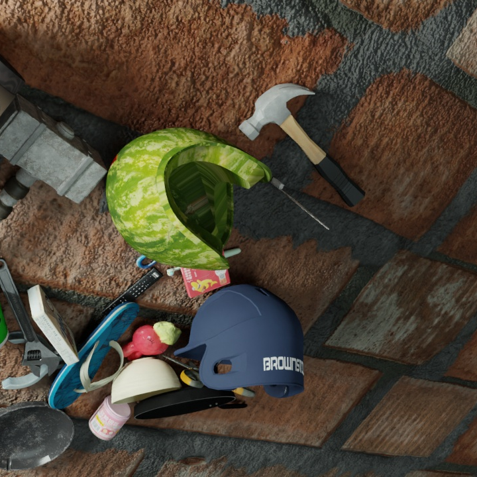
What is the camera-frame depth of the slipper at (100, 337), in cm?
121.6
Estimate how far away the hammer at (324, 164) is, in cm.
112.8
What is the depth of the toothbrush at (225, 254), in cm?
120.7
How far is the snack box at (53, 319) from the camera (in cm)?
114.0
